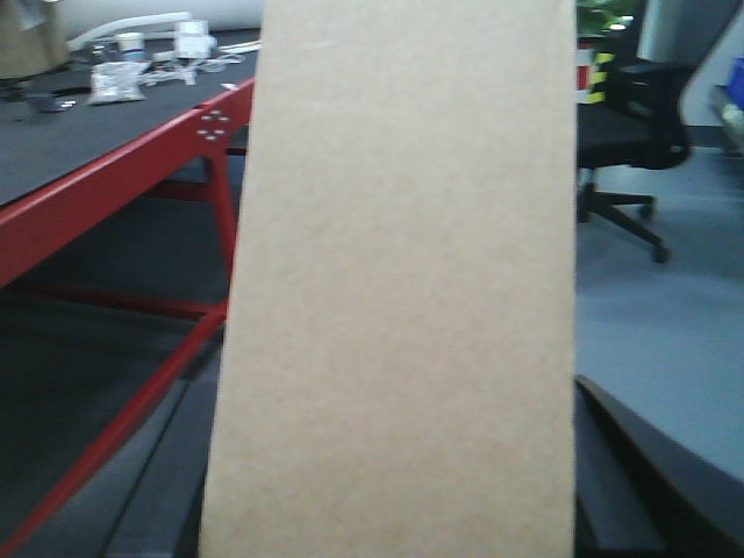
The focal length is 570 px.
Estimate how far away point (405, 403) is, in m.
0.08
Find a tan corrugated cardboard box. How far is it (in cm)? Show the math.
Location: (395, 292)
Edge pixels: (233, 278), (573, 279)
Size in the image = sqrt((573 - 233)**2 + (279 - 278)**2) = 340 px
True size ~ 4.9 cm
Distance = focal length * true size / size in the image = 570 * 4.9 / 340 = 8.2 cm
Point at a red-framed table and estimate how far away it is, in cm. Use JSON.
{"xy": [105, 187], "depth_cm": 99.1}
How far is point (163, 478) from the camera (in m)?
0.08
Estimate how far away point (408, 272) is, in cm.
8.2
